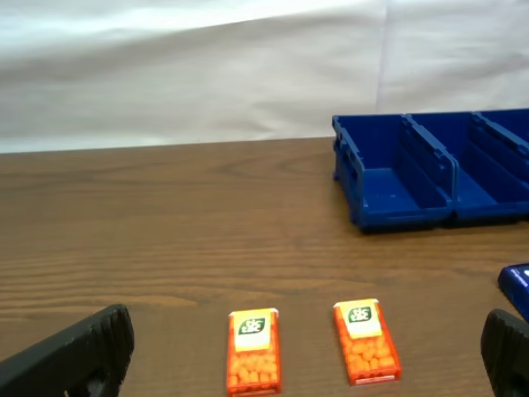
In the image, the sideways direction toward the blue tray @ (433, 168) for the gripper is right.
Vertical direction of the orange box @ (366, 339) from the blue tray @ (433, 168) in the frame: down
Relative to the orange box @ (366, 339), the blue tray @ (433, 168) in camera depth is farther.
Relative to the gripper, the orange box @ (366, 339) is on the right.
